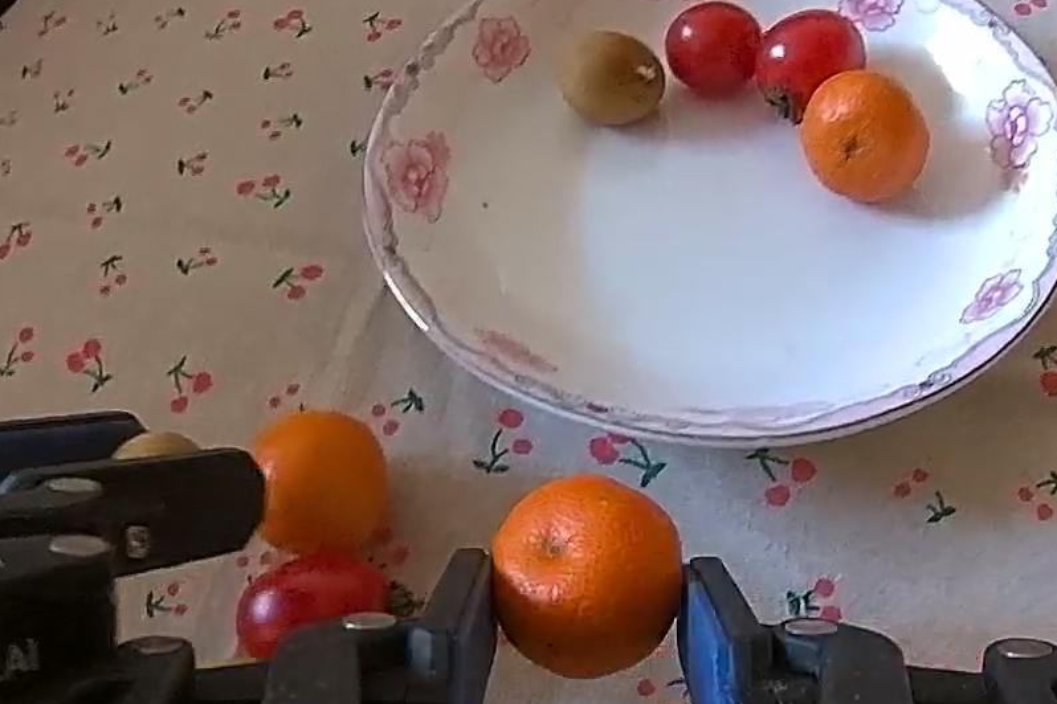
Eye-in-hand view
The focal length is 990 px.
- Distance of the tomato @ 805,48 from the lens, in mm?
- ~261 mm
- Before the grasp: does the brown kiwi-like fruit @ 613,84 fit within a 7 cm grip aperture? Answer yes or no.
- yes
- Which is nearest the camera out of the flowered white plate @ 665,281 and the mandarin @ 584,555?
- the mandarin
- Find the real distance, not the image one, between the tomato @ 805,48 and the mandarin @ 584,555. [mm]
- ~180 mm
